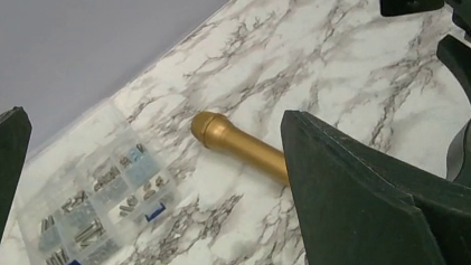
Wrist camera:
The depth of the gold microphone at column 212, row 129 is 0.571 m.
To line up with the gold microphone at column 212, row 129, the gripper must shift right.
